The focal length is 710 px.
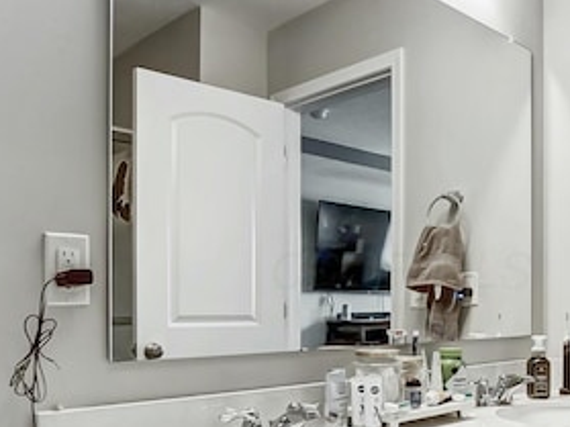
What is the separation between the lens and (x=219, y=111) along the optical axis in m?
1.53

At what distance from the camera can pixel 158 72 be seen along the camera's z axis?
1442mm

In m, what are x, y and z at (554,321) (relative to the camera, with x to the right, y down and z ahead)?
(0.88, 0.35, 2.21)

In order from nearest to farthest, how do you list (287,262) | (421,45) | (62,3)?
(62,3) < (287,262) < (421,45)

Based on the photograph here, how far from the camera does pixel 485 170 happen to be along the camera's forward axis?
7.00 ft

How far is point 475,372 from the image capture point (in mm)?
2000

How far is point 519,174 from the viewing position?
7.33 feet

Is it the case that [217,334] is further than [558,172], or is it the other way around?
[558,172]

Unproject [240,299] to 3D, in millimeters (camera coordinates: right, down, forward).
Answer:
(-89, 183, 1525)

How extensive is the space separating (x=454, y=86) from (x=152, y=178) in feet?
3.42

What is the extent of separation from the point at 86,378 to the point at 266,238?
1.56 ft

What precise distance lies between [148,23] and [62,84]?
0.70 feet

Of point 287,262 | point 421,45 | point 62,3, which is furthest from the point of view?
point 421,45

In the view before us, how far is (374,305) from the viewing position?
5.87 ft

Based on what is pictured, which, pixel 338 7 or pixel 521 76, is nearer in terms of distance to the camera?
pixel 338 7

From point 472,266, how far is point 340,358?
1.87ft

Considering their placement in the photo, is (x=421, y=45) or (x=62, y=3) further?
(x=421, y=45)

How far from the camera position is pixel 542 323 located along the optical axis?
2233 millimetres

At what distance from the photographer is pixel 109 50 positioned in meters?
1.38

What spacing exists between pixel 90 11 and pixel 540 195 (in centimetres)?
152

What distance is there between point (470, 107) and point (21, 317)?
4.63ft

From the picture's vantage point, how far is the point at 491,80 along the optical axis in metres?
2.18

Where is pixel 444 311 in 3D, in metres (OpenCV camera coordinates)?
(0.45, 0.28, 1.95)
